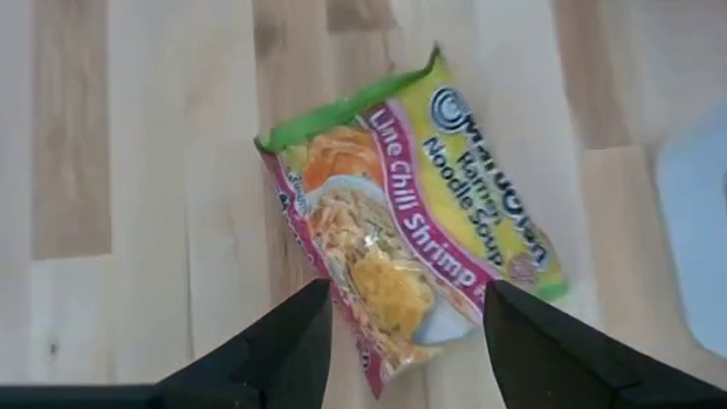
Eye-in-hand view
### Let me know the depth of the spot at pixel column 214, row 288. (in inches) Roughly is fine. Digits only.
10

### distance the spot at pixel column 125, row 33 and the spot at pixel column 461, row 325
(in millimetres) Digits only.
254

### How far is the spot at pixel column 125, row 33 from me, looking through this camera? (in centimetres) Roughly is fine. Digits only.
27

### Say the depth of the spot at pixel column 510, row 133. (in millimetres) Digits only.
249

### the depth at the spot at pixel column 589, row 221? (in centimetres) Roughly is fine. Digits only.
24

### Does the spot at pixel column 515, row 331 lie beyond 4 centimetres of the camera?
yes

